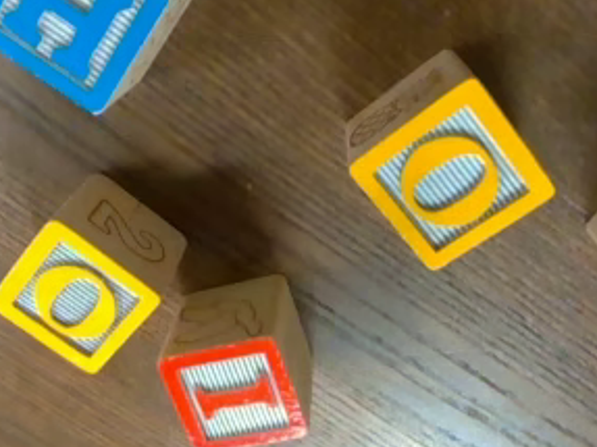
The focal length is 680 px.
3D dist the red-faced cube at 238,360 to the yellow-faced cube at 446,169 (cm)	6.4
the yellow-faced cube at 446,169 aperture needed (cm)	2.9
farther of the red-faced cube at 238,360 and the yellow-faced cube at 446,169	red-faced cube
